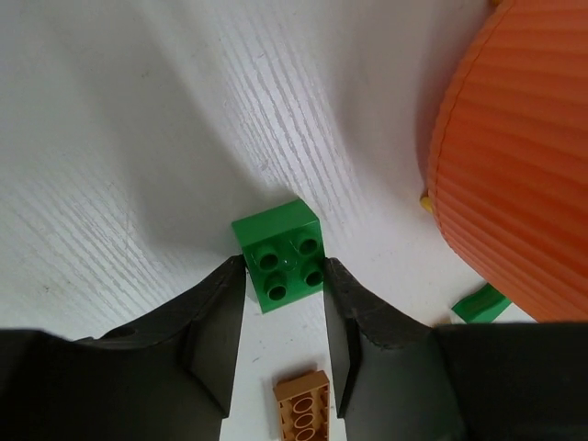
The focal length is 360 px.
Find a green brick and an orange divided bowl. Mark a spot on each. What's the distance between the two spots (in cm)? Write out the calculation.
Green brick: pixel (280, 239), depth ~ 13.7 cm
Orange divided bowl: pixel (509, 158), depth ~ 10.6 cm
Gap across the image ~ 7.4 cm
Depth gap = 13.7 - 10.6 = 3.1 cm
Total distance = sqrt(gap across the image**2 + depth gap**2) = sqrt(7.4**2 + 3.1**2) = 8.0 cm
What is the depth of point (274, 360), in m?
0.195
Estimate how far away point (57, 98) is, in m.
0.104
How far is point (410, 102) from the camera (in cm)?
14.8
